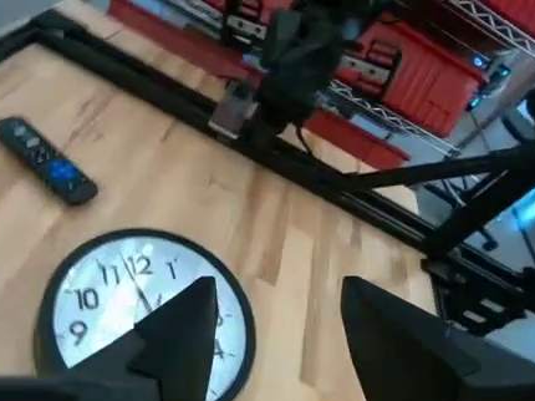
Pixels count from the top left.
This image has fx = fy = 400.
Vertical direction in the photo, the black remote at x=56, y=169 to the clock: down.
To be in the horizontal centre of the wrist-camera image, the black remote would need to be nudged to the right.
For horizontal centring in the image, the clock has to move to the right.
